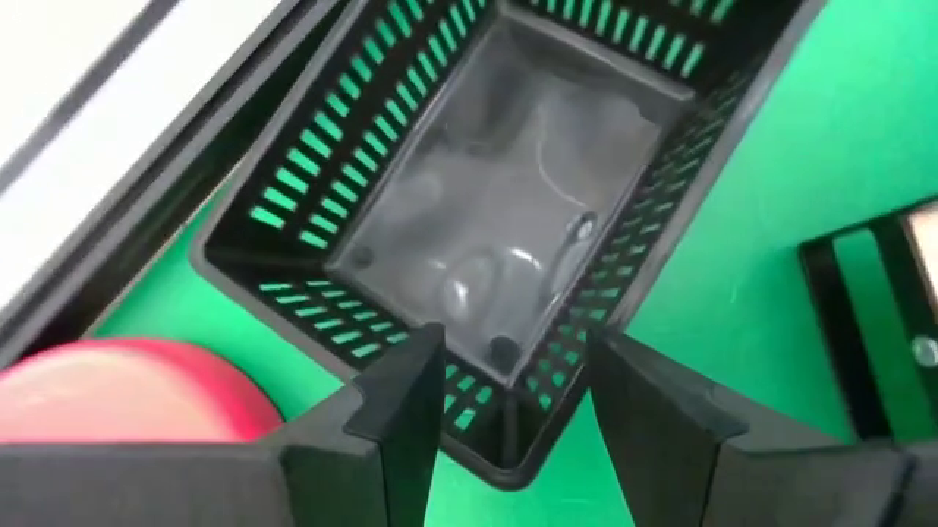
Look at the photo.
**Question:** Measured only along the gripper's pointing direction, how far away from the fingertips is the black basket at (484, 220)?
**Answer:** 7.3 centimeters

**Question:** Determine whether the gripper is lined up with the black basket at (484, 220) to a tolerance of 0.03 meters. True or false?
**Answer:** True

